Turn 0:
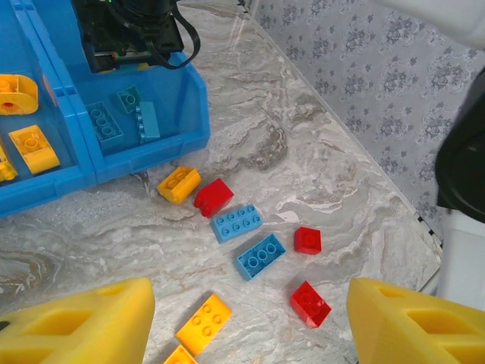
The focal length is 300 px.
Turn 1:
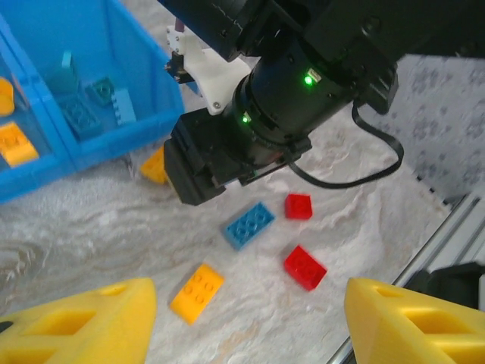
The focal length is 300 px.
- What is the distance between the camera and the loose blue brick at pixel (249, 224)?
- 15.0 inches
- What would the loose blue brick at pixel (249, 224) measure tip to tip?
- 2.7 inches
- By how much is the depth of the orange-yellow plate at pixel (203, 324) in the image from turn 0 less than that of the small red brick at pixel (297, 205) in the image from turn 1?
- 3.3 inches
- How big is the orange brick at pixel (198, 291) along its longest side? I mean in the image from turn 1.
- 2.4 inches
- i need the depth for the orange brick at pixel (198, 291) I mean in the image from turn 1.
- 12.7 inches
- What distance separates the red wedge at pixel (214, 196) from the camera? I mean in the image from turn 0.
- 15.3 inches
